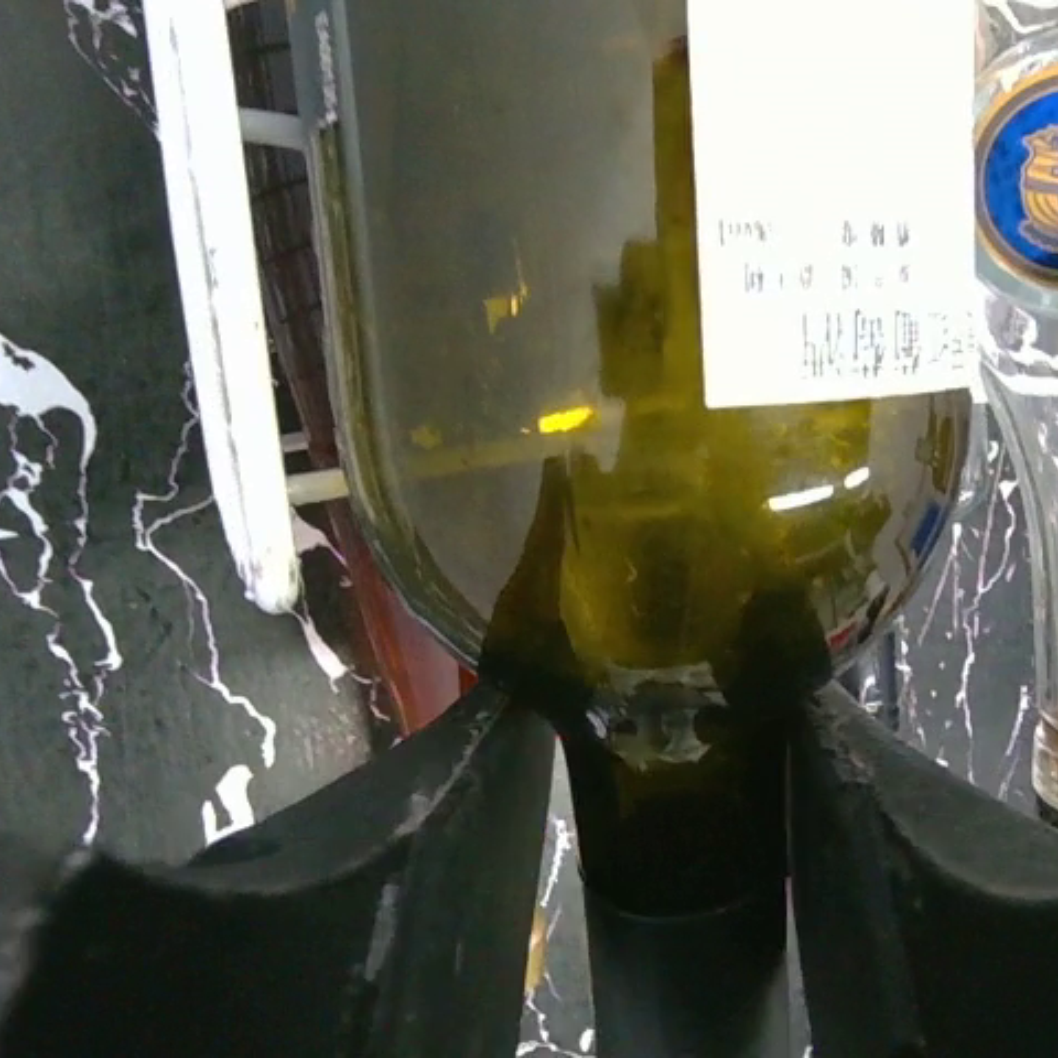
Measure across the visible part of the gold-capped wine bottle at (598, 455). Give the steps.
True size ≈ 6.5 cm
Edges: (343, 459), (965, 451)
Size in the image = √((965 - 343)² + (459 - 451)²) = 622 px
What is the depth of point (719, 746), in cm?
10.7
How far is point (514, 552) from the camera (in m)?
0.092
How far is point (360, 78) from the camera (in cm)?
8.1
